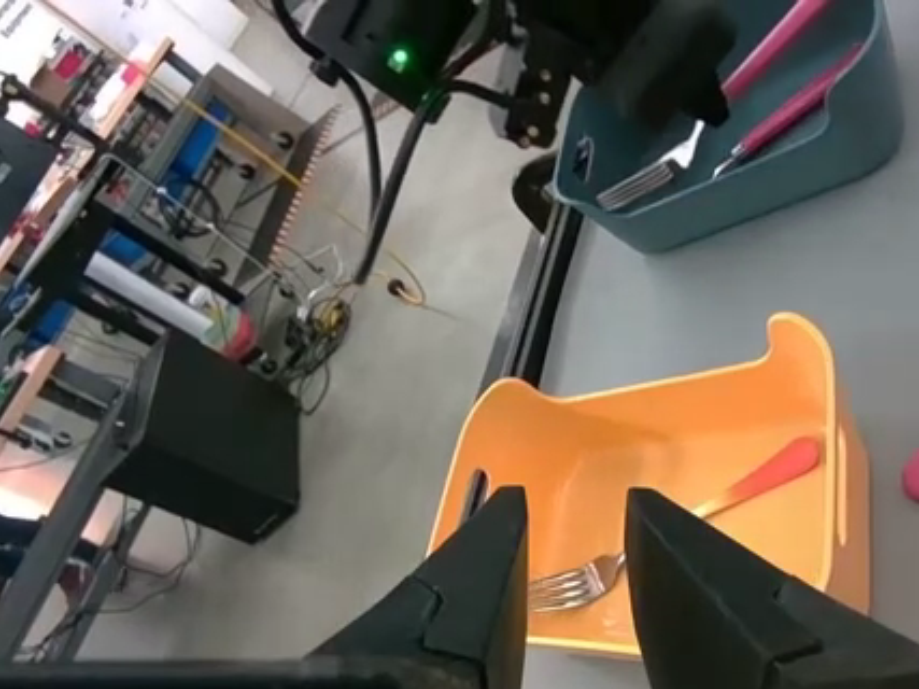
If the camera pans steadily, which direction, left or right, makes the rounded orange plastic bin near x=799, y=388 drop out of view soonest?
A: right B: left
B

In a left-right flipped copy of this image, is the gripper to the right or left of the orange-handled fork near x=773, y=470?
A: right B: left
A

